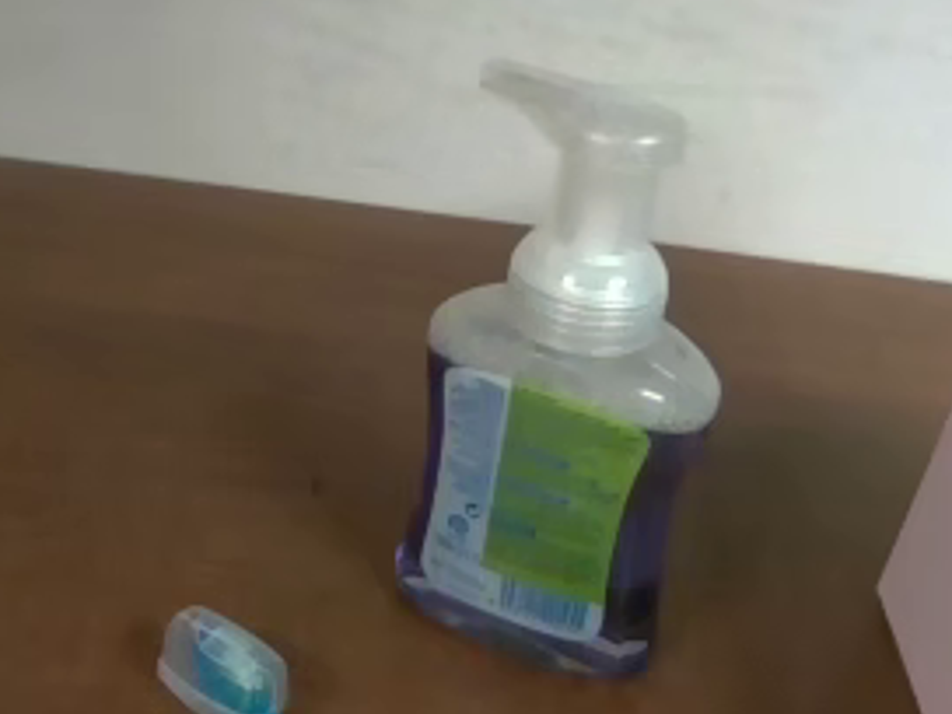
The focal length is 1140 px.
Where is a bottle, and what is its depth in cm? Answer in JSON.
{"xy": [575, 390], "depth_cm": 29.1}
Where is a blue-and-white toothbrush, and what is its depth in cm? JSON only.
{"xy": [225, 680], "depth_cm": 29.9}
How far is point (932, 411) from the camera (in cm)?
51.0
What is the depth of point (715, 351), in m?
0.53
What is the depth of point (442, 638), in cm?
34.6
